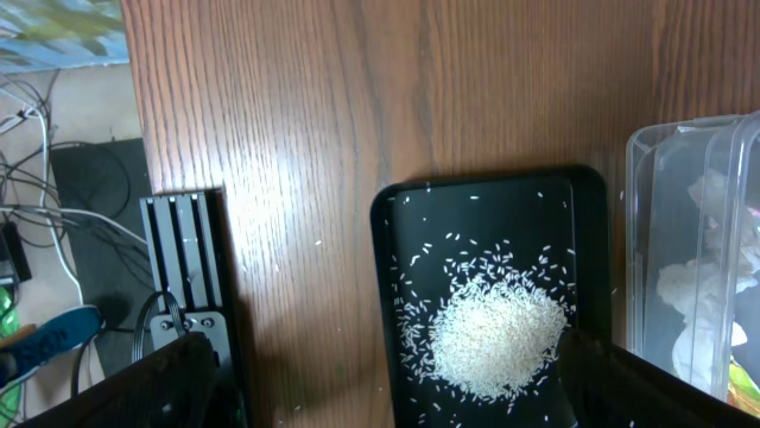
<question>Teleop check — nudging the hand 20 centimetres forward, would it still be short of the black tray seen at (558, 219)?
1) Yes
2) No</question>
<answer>1</answer>
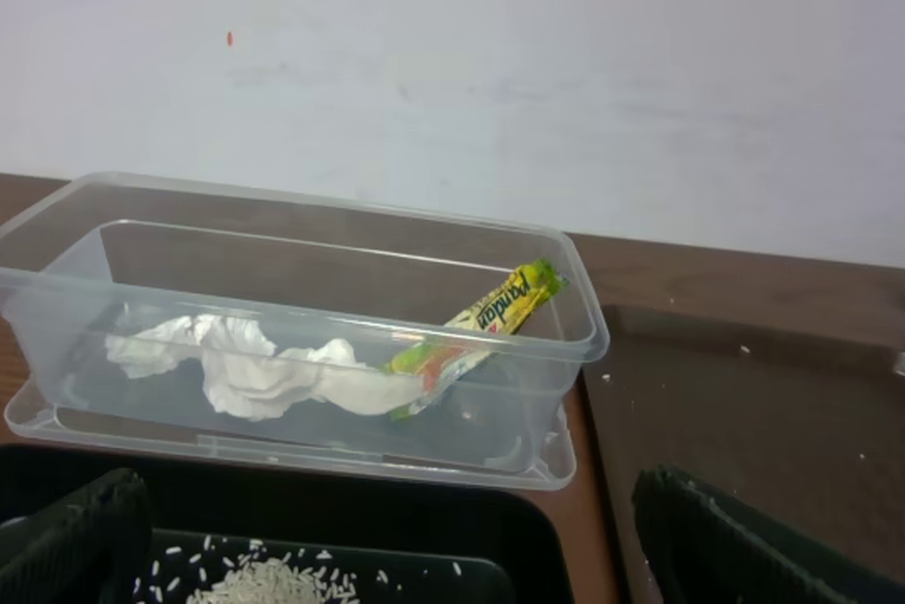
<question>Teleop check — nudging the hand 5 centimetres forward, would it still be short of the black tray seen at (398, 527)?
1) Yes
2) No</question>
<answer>1</answer>
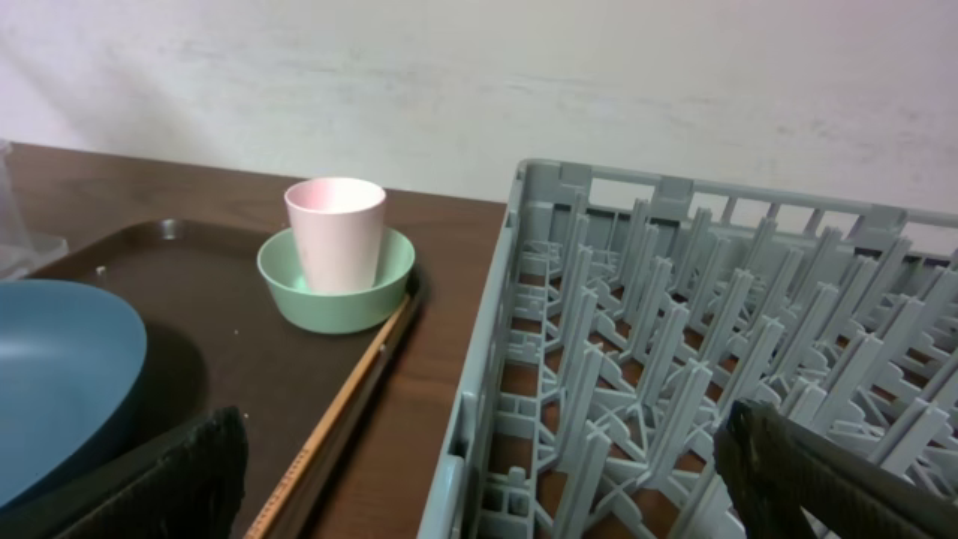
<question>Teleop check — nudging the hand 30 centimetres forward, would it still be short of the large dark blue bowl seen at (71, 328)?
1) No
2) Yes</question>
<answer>1</answer>
